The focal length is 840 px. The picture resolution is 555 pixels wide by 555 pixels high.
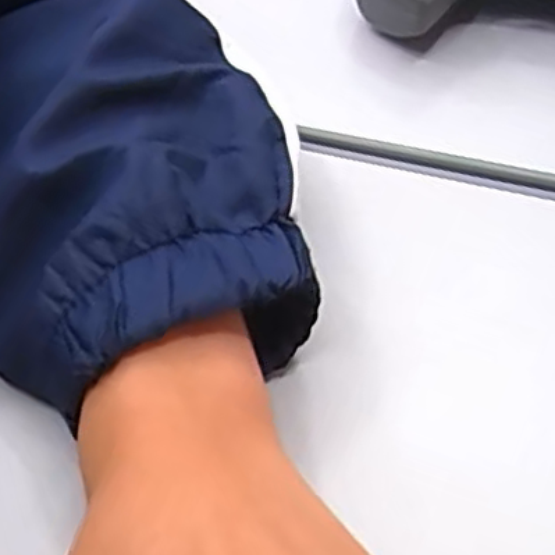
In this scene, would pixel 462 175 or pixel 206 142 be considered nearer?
pixel 206 142

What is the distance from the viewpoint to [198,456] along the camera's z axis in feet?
0.668

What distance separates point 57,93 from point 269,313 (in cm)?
9.5

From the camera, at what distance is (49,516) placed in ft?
0.792

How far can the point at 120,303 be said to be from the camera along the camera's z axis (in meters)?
0.223

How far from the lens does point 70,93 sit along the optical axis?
0.845 ft

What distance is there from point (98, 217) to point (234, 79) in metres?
0.072

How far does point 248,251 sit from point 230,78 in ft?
0.220

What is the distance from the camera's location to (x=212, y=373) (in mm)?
225

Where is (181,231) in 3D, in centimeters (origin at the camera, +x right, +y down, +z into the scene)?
(-2.7, -1.3, 24.0)

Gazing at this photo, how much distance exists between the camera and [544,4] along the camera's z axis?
35.3 cm

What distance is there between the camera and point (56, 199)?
0.245 meters

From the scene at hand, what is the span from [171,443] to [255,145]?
100 millimetres

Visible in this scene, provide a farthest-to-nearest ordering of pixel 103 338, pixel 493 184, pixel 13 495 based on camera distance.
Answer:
pixel 493 184 → pixel 13 495 → pixel 103 338

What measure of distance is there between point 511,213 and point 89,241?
15.5 centimetres

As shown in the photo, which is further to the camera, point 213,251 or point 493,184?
point 493,184

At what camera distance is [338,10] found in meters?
0.737

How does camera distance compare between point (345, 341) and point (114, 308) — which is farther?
point (345, 341)

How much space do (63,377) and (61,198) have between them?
5.2 cm

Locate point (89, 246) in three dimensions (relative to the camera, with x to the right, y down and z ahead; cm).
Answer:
(-5.2, -0.9, 23.6)

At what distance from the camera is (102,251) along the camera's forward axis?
23.5 cm

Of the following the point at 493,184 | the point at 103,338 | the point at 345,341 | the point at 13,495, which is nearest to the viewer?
the point at 103,338

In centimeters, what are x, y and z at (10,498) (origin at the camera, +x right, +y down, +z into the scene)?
(-7.5, 6.2, 24.5)
